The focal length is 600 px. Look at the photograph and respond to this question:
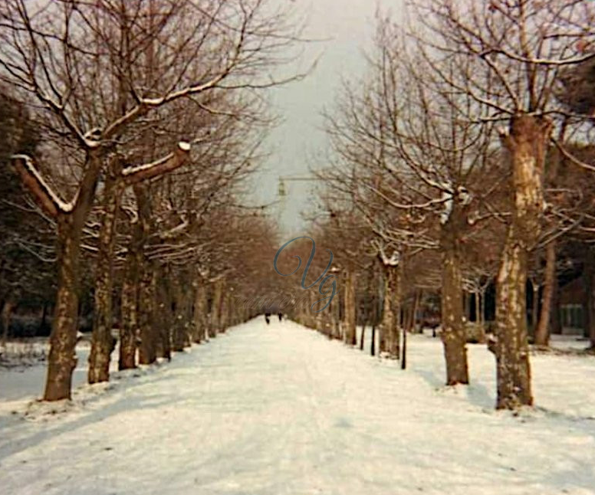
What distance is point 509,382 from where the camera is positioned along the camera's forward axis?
940 cm

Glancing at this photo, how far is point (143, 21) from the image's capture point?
1095cm

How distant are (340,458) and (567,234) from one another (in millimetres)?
24810

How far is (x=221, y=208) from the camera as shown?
2254 centimetres

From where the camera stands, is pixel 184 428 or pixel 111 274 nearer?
pixel 184 428

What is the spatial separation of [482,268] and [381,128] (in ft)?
75.7

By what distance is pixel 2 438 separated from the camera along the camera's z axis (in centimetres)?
700

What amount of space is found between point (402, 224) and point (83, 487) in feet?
50.1

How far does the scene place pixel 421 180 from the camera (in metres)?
13.8

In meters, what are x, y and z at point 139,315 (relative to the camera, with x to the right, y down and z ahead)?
(-4.40, 1.89, 16.44)

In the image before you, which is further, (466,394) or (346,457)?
(466,394)

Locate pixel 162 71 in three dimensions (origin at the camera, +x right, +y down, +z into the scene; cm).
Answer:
(-270, -349, 1199)

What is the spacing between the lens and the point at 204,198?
19.8 metres

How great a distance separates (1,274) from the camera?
81.3 ft

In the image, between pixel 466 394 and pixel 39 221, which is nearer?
pixel 466 394

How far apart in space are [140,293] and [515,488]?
13046 millimetres

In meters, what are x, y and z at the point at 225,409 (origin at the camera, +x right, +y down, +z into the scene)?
(-1.17, 2.62, 9.50)

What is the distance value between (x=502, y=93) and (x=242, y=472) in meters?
8.40

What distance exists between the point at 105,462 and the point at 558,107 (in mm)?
10775

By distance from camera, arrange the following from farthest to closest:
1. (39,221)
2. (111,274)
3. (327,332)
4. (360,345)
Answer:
1. (327,332)
2. (360,345)
3. (39,221)
4. (111,274)

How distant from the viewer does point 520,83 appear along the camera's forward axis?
1027 centimetres

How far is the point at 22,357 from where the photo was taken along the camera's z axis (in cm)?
2076

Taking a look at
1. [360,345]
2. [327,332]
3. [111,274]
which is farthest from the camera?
[327,332]
